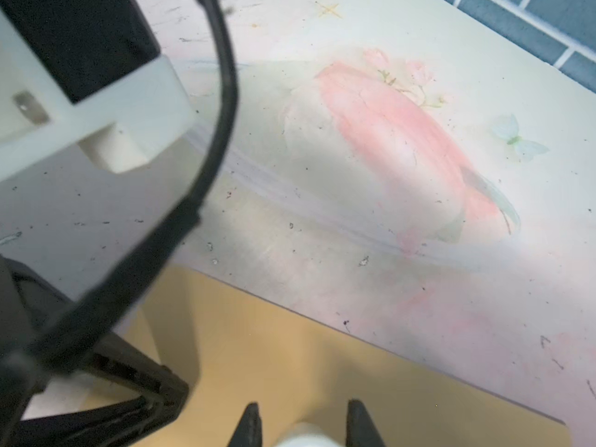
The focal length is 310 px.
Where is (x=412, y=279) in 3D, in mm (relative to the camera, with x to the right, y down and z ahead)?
(67, 31, 181)

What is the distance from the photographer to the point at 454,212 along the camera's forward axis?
208 mm

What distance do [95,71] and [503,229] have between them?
229 millimetres

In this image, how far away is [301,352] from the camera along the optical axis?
15.4 centimetres

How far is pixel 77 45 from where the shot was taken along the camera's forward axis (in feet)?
0.253

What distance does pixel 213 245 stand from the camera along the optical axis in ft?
0.580

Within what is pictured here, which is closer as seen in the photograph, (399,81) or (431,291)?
(431,291)

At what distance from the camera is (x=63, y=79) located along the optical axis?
0.076 metres

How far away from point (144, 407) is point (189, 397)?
2.3 centimetres

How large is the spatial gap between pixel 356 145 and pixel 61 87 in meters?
0.181

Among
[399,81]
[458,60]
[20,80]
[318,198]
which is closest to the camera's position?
[20,80]

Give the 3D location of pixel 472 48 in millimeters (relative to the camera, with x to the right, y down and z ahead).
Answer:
(164, -153, 300)

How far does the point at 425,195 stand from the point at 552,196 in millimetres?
98

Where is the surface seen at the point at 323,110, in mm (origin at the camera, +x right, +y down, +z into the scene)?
(19, -78, 239)

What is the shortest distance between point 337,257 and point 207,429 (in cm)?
10.3

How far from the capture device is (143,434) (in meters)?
0.118

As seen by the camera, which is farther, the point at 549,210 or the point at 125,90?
the point at 549,210

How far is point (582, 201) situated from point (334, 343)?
21.4cm

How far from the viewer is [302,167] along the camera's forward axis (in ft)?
0.692

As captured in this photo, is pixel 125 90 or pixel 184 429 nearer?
pixel 125 90

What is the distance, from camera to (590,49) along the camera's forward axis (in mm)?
308

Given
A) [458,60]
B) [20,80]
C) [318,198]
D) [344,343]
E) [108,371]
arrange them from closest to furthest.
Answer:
[20,80] → [108,371] → [344,343] → [318,198] → [458,60]

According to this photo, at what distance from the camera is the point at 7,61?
2.73 inches
